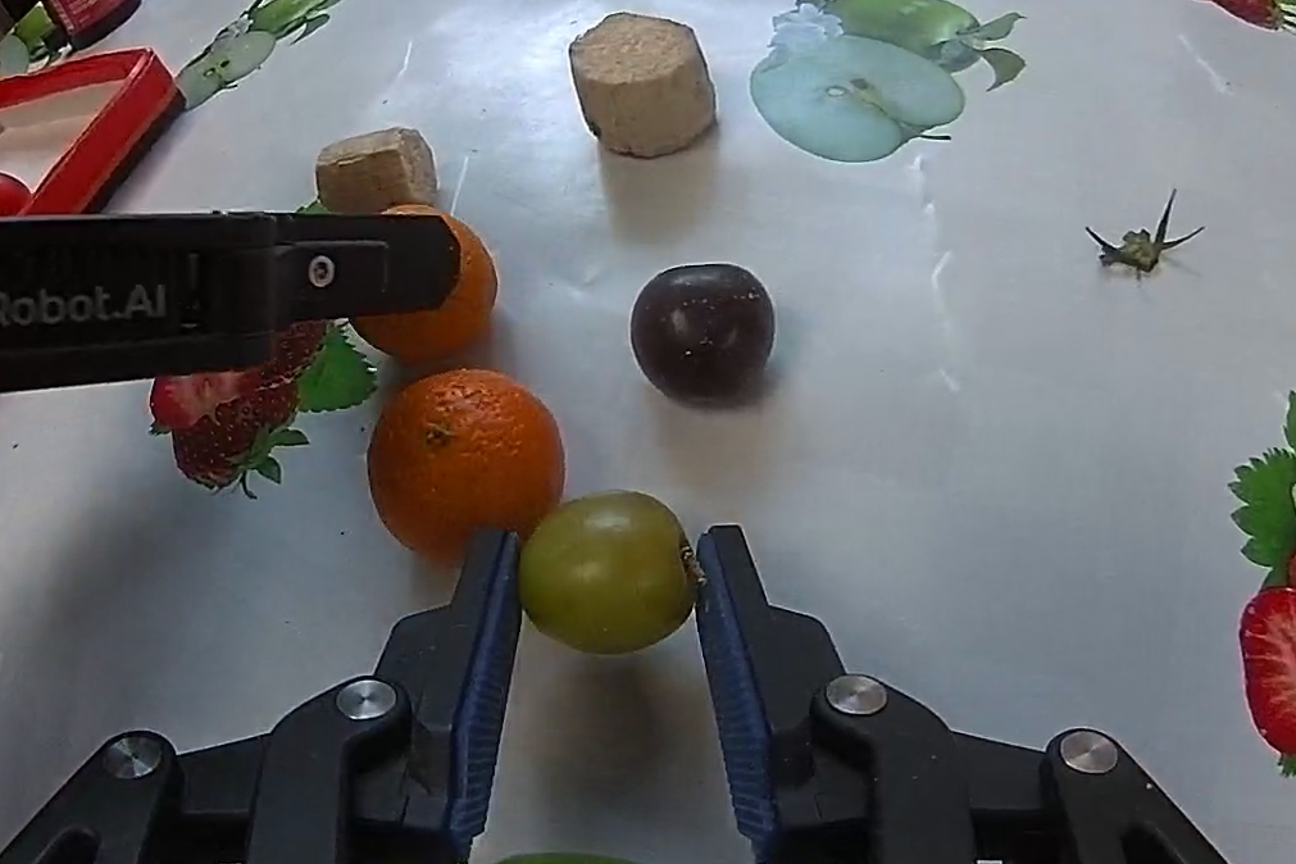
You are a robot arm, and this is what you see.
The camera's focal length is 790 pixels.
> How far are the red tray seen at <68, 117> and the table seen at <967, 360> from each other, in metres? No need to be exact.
0.41m
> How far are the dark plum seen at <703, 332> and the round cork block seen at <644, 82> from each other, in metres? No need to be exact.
0.07m
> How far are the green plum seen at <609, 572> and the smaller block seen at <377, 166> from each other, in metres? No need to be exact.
0.13m
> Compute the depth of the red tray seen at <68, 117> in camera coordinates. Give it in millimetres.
324mm
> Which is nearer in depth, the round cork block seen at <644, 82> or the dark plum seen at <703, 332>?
the dark plum
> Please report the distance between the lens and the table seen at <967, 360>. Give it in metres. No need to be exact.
0.15m
